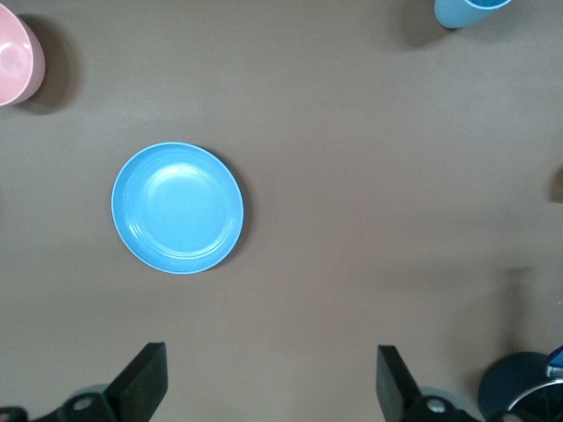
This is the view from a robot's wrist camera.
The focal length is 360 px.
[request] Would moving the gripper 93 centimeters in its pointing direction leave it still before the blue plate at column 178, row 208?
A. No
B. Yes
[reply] A
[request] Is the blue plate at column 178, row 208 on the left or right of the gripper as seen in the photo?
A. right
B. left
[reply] B
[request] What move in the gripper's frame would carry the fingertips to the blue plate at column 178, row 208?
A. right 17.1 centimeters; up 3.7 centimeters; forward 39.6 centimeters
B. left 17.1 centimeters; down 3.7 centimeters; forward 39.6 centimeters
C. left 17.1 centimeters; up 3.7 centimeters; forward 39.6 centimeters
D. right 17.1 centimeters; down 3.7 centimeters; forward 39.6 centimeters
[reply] C
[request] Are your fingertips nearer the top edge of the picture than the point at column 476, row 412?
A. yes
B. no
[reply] A
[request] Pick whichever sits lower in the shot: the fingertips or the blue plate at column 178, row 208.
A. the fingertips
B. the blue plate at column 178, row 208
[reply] A
